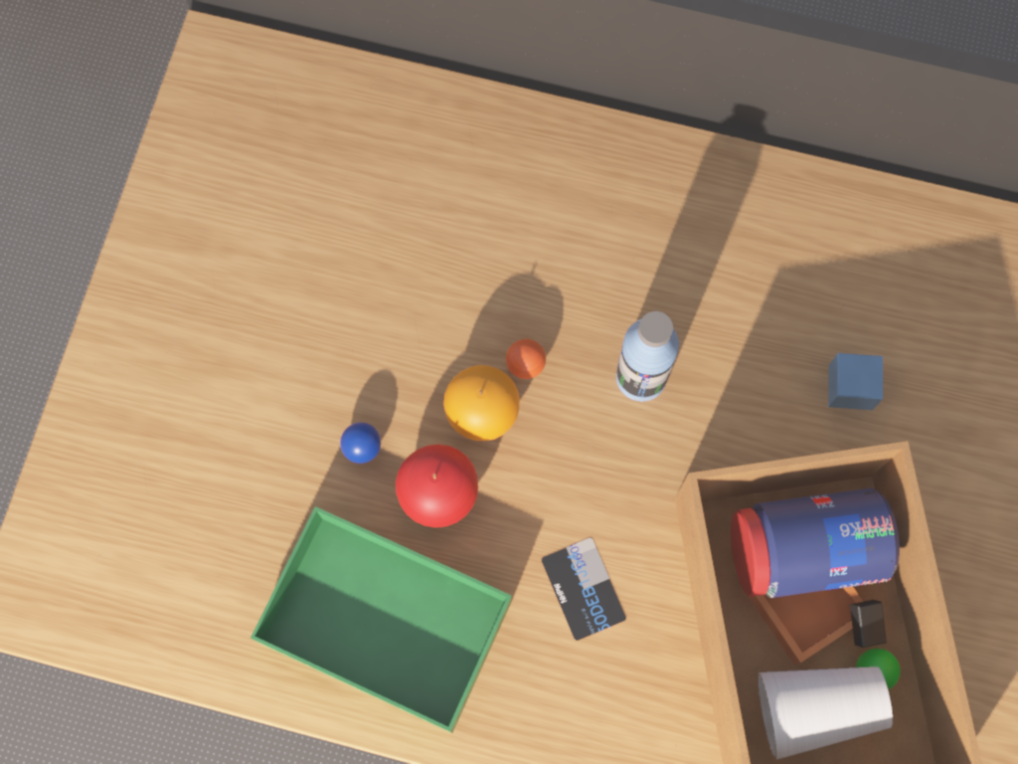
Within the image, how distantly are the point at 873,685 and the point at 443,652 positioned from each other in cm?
39.4

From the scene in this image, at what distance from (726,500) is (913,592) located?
0.635ft

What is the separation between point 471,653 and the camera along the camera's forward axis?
4.440 ft

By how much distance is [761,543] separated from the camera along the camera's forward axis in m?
1.26

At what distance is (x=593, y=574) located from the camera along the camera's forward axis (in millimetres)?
1375

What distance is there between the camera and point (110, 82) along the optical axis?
2502 millimetres

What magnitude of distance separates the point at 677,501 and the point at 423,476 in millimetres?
249

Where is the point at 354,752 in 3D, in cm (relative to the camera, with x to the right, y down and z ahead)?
(-23.6, 56.6, 218.8)

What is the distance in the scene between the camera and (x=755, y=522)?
1275 millimetres

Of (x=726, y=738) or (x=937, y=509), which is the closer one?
(x=726, y=738)

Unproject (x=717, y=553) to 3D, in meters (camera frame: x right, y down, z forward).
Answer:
(0.200, 0.165, 1.378)

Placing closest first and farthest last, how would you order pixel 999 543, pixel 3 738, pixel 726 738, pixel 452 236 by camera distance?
pixel 726 738, pixel 999 543, pixel 452 236, pixel 3 738

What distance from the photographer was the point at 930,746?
1.33m

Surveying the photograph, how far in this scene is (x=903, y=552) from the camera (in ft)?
4.36

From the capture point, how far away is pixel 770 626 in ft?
4.42

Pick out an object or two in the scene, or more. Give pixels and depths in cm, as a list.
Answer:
- block (855,381): 138.2 cm

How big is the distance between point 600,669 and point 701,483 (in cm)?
20.5
